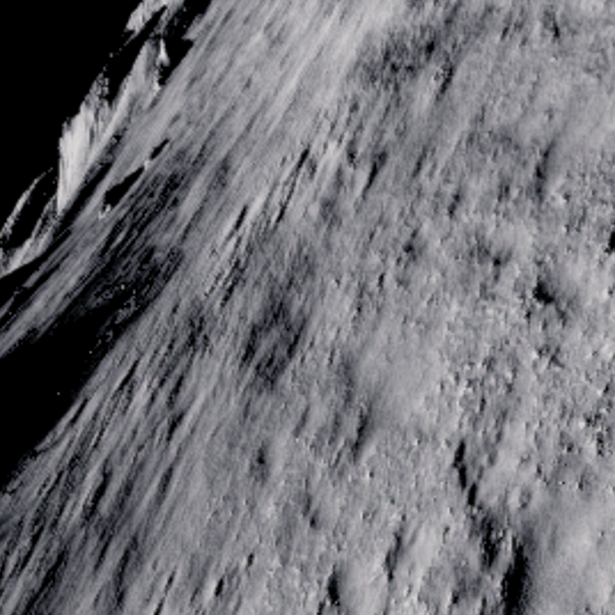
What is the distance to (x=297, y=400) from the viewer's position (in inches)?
476

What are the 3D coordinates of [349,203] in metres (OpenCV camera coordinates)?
(0.96, -2.04, 15.59)

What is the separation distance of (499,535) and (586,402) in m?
1.48

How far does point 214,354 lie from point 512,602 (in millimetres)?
12226

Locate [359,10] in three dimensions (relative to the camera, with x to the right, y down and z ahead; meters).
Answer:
(1.97, -9.75, 26.67)

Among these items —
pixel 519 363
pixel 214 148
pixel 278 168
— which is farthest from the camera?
pixel 214 148

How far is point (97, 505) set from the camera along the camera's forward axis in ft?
57.4

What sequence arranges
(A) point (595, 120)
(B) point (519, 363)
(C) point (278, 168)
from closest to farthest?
1. (B) point (519, 363)
2. (A) point (595, 120)
3. (C) point (278, 168)

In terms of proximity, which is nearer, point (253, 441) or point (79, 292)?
point (253, 441)

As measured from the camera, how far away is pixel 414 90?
16.2 meters

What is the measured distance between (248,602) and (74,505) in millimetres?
10558

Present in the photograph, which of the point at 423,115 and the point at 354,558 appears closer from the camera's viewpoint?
the point at 354,558

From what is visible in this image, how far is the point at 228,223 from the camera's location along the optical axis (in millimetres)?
24234

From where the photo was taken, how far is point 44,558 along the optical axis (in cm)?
1822

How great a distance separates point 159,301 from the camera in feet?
82.7

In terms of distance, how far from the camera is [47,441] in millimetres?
25005

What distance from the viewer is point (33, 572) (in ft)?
60.0

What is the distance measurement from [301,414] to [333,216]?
5.61m

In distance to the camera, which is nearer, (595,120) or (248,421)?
(595,120)

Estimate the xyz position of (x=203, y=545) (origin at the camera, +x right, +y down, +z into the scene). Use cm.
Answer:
(-165, 386, 1181)

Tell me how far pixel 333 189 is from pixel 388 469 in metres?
9.57

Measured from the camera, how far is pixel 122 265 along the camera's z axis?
3547cm

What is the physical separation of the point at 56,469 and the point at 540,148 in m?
17.5
